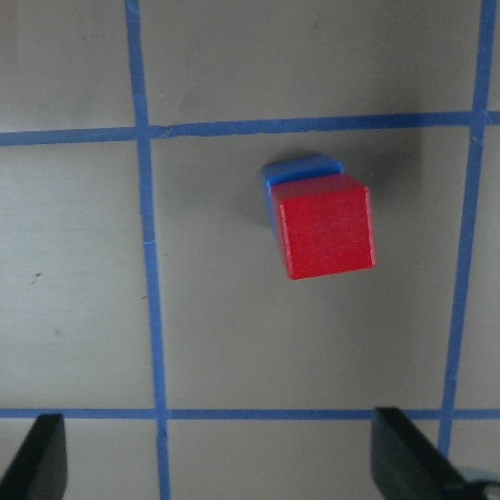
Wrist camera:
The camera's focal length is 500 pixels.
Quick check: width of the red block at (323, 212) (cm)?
5.1 cm

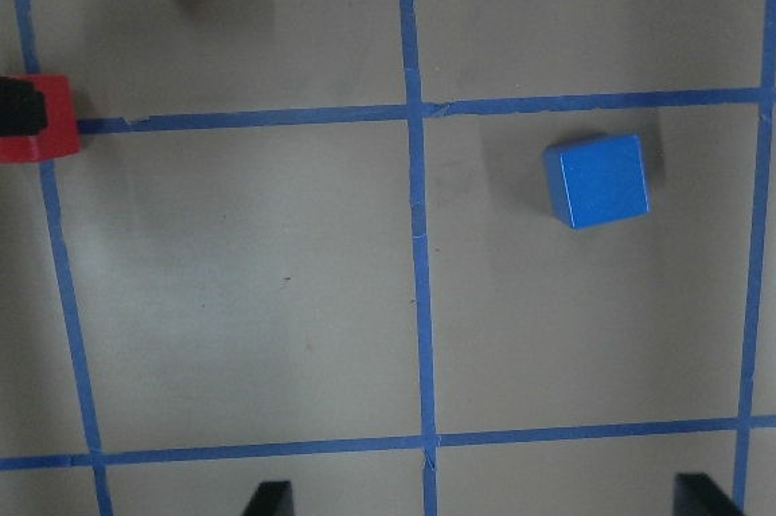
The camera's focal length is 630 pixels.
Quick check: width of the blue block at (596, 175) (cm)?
5.8 cm

